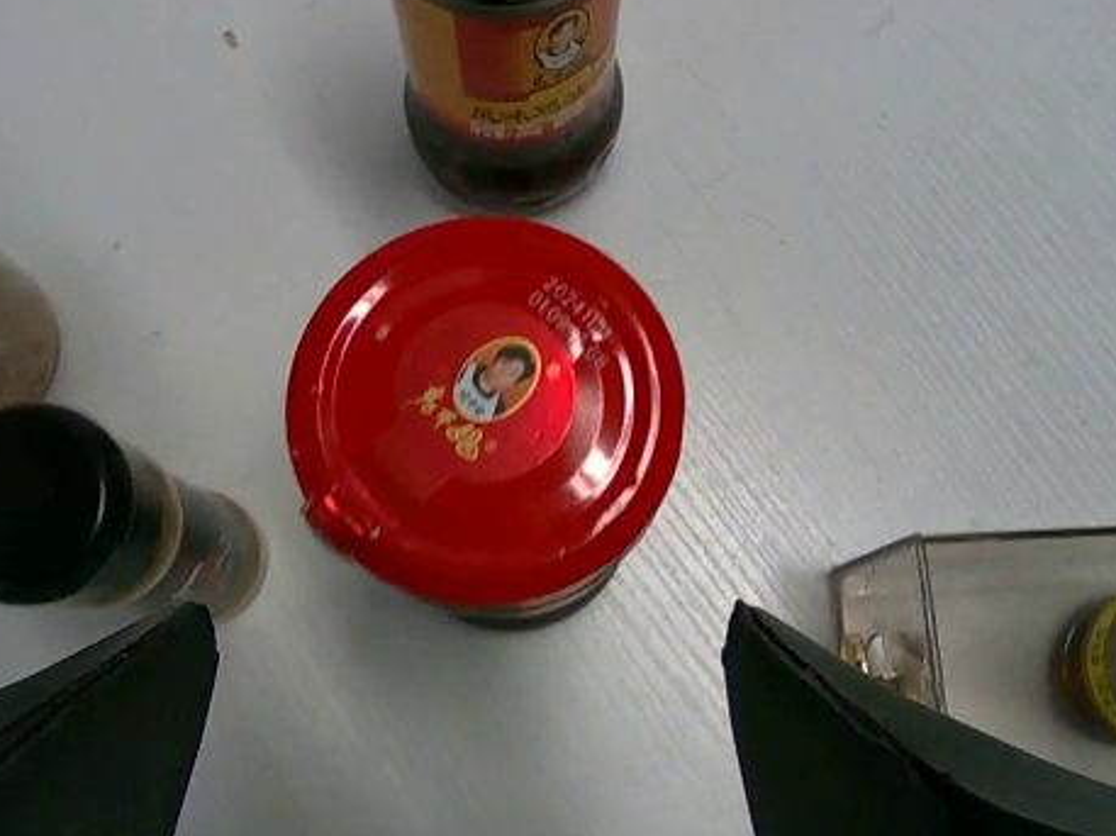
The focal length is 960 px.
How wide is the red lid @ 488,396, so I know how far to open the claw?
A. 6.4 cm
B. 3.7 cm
A
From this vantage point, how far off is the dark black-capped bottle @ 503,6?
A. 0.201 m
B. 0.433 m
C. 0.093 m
A
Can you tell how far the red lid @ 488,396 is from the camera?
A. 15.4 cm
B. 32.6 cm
A
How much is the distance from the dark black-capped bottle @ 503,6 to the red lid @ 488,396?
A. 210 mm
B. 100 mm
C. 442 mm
B
